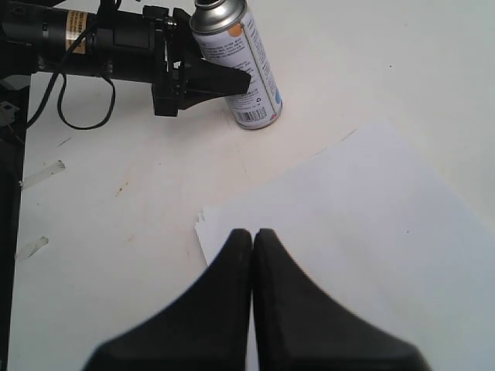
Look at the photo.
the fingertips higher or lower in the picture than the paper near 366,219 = lower
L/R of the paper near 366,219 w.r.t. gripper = right
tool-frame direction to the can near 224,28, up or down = up
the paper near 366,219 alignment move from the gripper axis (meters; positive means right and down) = [0.108, 0.087]
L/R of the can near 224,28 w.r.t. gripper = left
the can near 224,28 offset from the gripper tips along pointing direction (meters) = 0.255
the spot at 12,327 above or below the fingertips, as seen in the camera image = below
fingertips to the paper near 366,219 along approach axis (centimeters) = 20.1
